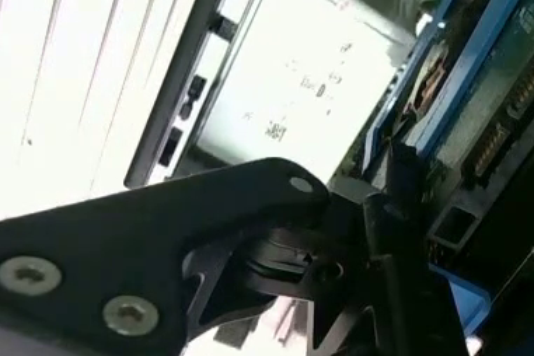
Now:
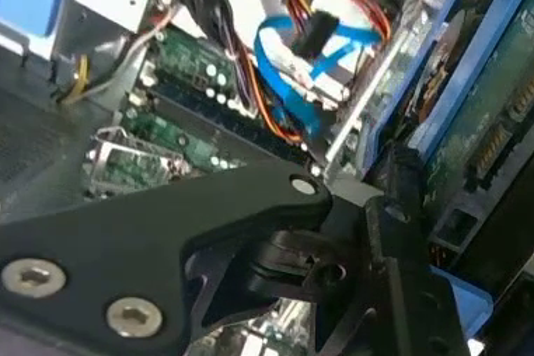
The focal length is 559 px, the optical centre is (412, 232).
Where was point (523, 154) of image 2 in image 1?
moved
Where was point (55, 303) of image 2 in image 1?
on the gripper
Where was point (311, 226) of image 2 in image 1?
on the gripper
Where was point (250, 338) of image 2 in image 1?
hidden
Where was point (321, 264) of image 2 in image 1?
moved
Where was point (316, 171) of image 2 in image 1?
out of view
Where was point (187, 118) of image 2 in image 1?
out of view
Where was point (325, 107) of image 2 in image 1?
out of view
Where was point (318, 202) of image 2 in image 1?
on the gripper
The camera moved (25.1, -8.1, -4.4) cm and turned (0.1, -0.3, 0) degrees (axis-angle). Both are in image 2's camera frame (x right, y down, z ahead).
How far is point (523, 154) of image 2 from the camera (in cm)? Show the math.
In image 1: it moved, so can't triangulate
Estimated depth ≈ 11.0 cm
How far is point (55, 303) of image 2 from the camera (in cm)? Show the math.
In image 1: it moves with the camera, so can't triangulate
Estimated depth ≈ 6.3 cm
